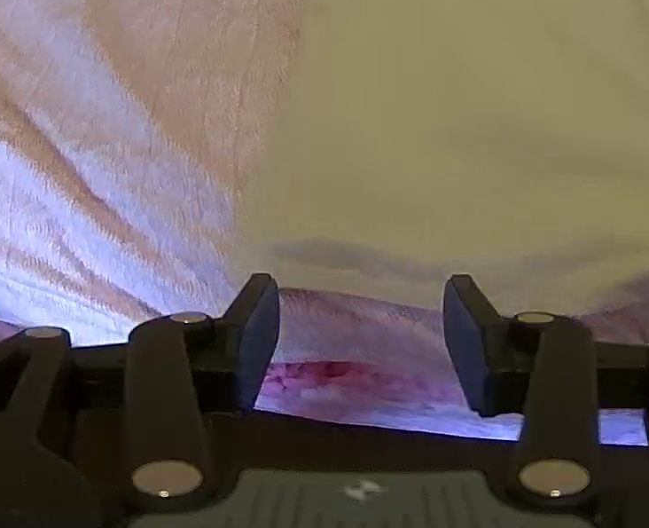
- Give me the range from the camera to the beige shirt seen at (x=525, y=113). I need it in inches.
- approximately 16.1 in
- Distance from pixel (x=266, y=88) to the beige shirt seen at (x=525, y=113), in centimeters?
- approximately 17.9 cm
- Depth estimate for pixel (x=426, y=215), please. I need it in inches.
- approximately 15.5 in
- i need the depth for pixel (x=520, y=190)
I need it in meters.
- approximately 0.389 m
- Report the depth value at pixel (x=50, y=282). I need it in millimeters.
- approximately 449 mm
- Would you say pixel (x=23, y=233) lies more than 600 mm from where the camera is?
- no
